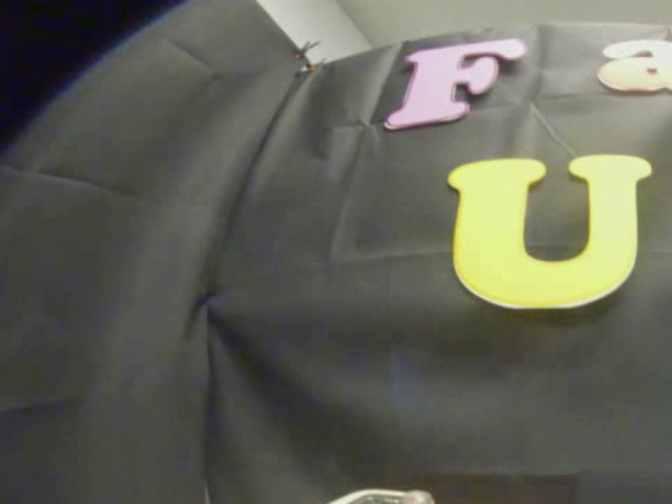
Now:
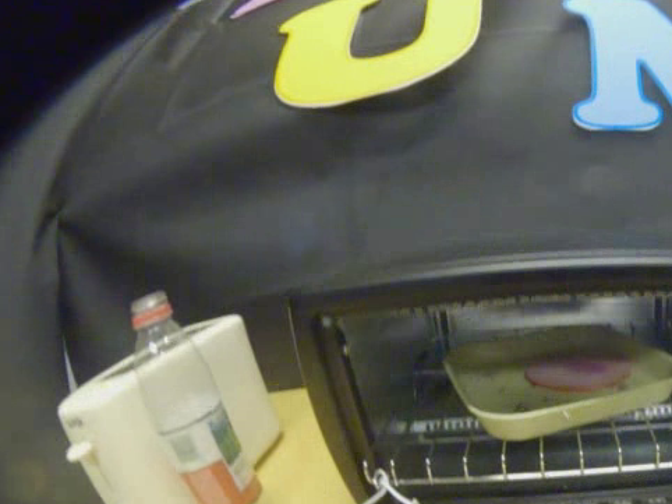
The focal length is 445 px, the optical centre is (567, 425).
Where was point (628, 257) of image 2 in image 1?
out of view
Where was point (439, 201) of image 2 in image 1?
[596, 419]
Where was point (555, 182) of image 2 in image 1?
out of view
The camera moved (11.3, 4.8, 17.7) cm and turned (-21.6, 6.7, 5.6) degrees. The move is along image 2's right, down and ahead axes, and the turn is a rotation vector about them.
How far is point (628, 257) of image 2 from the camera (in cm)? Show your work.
In image 1: out of view, so can't triangulate
Estimated depth ~ 21.2 cm
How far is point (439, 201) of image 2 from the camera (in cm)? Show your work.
In image 1: (596, 419)
Lens distortion: too large to triangulate
Estimated depth ~ 48.6 cm
